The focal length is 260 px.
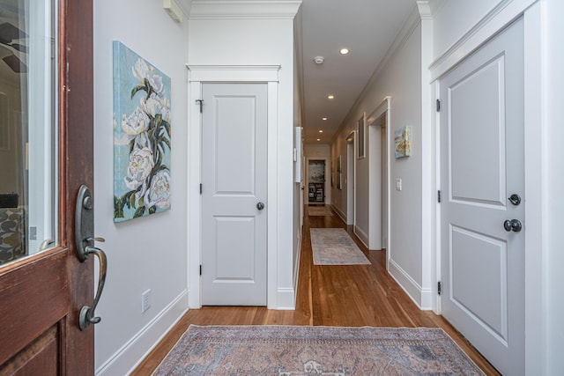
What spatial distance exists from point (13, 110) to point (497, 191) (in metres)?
2.07

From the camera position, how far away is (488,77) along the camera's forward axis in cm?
156

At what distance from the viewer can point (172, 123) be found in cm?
194

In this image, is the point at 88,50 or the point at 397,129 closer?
the point at 88,50

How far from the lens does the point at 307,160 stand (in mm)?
10555

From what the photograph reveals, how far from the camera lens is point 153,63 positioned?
169 centimetres

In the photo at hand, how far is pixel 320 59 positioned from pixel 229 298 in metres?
2.88

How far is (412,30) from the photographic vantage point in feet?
7.95

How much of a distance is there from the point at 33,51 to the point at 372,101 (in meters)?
3.91

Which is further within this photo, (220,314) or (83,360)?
(220,314)

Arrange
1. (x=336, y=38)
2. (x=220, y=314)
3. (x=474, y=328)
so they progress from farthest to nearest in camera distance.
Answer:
(x=336, y=38) > (x=220, y=314) > (x=474, y=328)

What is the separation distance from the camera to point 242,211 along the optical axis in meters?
2.22

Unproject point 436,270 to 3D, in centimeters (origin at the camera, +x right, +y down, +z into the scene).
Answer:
(128, 68, 214)

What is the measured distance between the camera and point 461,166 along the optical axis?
1.84m

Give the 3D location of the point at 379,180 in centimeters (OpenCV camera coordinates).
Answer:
(150, -11, 399)

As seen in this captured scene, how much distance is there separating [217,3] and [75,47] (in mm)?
1937

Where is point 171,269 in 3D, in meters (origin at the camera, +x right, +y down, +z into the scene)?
(-0.83, 0.61, 1.94)

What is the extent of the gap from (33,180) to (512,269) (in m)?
2.04

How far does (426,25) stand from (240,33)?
1587 millimetres

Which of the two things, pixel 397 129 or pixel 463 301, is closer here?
pixel 463 301

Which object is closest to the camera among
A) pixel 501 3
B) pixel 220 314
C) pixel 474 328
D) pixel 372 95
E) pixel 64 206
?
pixel 64 206

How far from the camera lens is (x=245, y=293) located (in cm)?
222

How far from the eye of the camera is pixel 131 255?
148 cm
